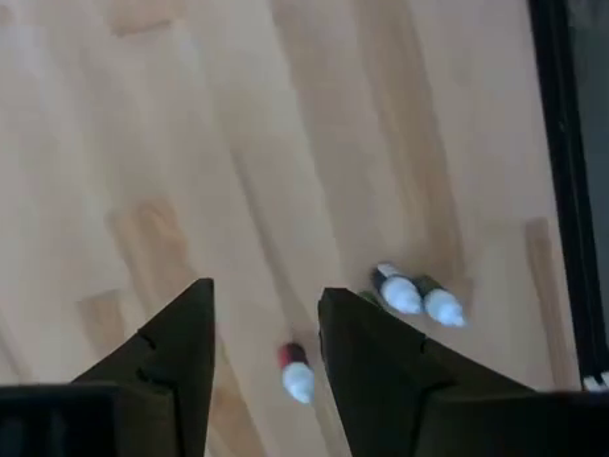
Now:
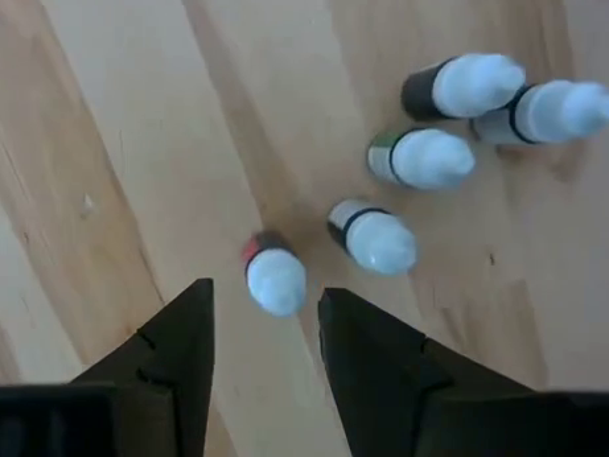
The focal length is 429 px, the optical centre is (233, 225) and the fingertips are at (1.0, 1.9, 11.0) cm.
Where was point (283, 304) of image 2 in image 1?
[303, 398]
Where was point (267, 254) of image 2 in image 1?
[295, 365]
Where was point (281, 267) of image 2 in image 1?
[302, 379]
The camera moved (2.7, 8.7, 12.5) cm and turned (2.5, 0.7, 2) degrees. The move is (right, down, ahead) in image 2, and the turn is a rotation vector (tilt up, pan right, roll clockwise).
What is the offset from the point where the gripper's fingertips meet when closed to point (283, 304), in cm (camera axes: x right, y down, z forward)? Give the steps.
In image 1: (303, 398)
Lens distortion: small
With the camera's turn undone = (303, 398) rotated by (-2.5, -0.7, -2) degrees = (305, 417)
Shift in y = 417 - 304 = 113 px
Pixels from centre = 417 - 225 = 192 px
Depth = (focal length * move down - pixels from centre * move ahead) / shift = (429 * 8.7 - 192 * 12.5) / 113 = (3732.3 - 2400) / 113 = 1332.3 / 113 = 11.8 cm
Right of the camera = (x - centre x) * depth / focal length = (283 - 233) * 11.8 / 429 = 1.4 cm
Down from the camera = (y - centre y) * depth / focal length = (304 - 225) * 11.8 / 429 = 2.2 cm
Offset = (right, down, depth) - fingertips = (1.4, 2.2, 11.8) - (1.0, 1.9, 11.0) = (0.4, 0.3, 0.8) cm
Between the fingers? maybe
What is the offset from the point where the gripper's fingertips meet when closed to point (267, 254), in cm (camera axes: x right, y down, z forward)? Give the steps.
In image 1: (295, 365)
Lens distortion: small
With the camera's turn undone = (295, 365) rotated by (-2.5, -0.7, -2) degrees = (296, 384)
Shift in y = 384 - 254 = 130 px
Pixels from centre = 384 - 225 = 159 px
Depth = (focal length * move down - pixels from centre * move ahead) / shift = (429 * 8.7 - 159 * 12.5) / 130 = (3732.3 - 1987.5) / 130 = 1744.8 / 130 = 13.4 cm
Right of the camera = (x - centre x) * depth / focal length = (267 - 233) * 13.4 / 429 = 1.1 cm
Down from the camera = (y - centre y) * depth / focal length = (254 - 225) * 13.4 / 429 = 0.9 cm
Offset = (right, down, depth) - fingertips = (1.1, 0.9, 13.4) - (1.0, 1.9, 11.0) = (0.1, -1.0, 2.4) cm
Between the fingers? no
